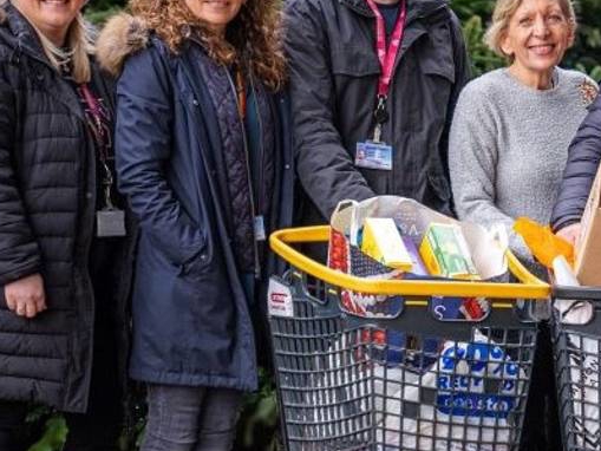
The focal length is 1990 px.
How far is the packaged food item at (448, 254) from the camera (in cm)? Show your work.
Endpoints: (419, 254), (471, 254)
Physical size ≈ 13.1 cm
Size in pixels = 471 - 419 = 52 px
Depth = focal length * physical size / size in pixels = 1990 * 13.1 / 52 = 501.3 cm
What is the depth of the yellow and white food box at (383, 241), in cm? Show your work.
Endpoints: (370, 217), (397, 271)
Physical size ≈ 15.1 cm
Size in pixels = sqrt((397 - 370)^2 + (271 - 217)^2) = 60 px
Depth = focal length * physical size / size in pixels = 1990 * 15.1 / 60 = 500.8 cm
